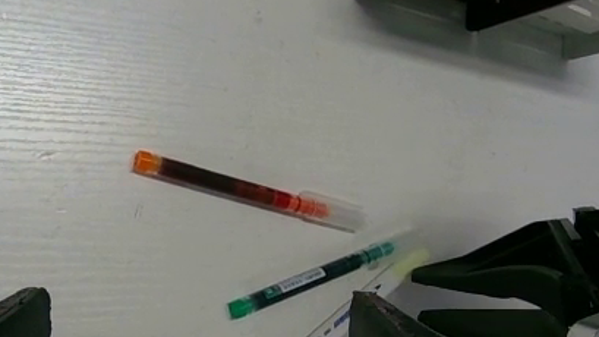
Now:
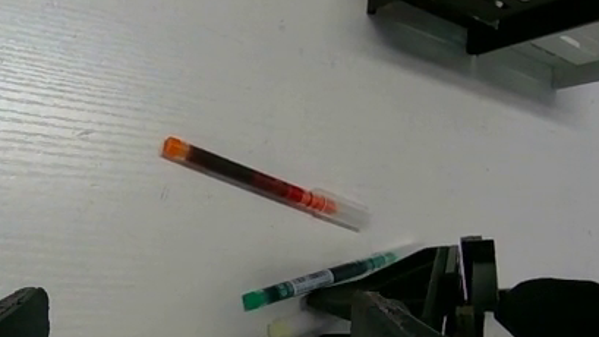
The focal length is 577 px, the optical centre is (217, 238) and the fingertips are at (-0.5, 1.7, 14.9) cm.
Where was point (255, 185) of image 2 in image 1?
[237, 193]
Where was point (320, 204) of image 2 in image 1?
[309, 208]
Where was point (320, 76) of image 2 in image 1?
[304, 70]
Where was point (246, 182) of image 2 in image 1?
[227, 191]
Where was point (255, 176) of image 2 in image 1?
[236, 184]
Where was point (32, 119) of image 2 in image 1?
out of view
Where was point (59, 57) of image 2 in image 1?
[12, 75]
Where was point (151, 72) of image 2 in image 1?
[116, 82]
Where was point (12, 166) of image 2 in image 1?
out of view
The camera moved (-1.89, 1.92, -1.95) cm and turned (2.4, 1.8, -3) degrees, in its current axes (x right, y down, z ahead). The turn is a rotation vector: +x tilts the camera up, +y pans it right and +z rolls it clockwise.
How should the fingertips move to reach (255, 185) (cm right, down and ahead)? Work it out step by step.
Same point in image 1: (237, 193)
Lens distortion: small
Corrected for the turn = (237, 193) rotated by (-2.4, -1.8, 3) degrees = (221, 218)
Parallax in x = 221 − 255 = -34 px
Pixels from centre = 221 − 217 = 4 px
Depth = (focal length × move right − pixels from centre × move ahead) ÷ parallax = (577 × (-1.89) − 4 × (-1.95)) ÷ (-34) = (-1090.53 − (-7.8)) ÷ (-34) = -1082.73 ÷ (-34) = 31.8 cm
Right of the camera = (x − centre x) × depth ÷ focal length = (255 − 217) × 31.8 ÷ 577 = 2.1 cm
Down from the camera = (y − centre y) × depth ÷ focal length = (185 − 238) × 31.8 ÷ 577 = -2.9 cm
Offset = (right, down, depth) − fingertips = (2.1, -2.9, 31.8) − (-0.5, 1.7, 14.9) = (2.6, -4.6, 16.9) cm
Would the fingertips close on that exact spot? no
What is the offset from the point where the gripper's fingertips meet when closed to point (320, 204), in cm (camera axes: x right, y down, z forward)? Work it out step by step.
Same point in image 1: (309, 208)
Lens distortion: small
Corrected for the turn = (309, 208) rotated by (-2.4, -1.8, 3) degrees = (291, 237)
Parallax in y = 237 − 204 = 33 px
Pixels from centre = 237 − 238 = -1 px
Depth = (focal length × move down − pixels from centre × move ahead) ÷ parallax = (577 × 1.92 − (-1) × (-1.95)) ÷ 33 = (1107.84 − 1.95) ÷ 33 = 1105.89 ÷ 33 = 33.5 cm
Right of the camera = (x − centre x) × depth ÷ focal length = (320 − 217) × 33.5 ÷ 577 = 6.0 cm
Down from the camera = (y − centre y) × depth ÷ focal length = (204 − 238) × 33.5 ÷ 577 = -2.0 cm
Offset = (right, down, depth) − fingertips = (6.0, -2.0, 33.5) − (-0.5, 1.7, 14.9) = (6.5, -3.7, 18.6) cm
Would the fingertips close on that exact spot? no
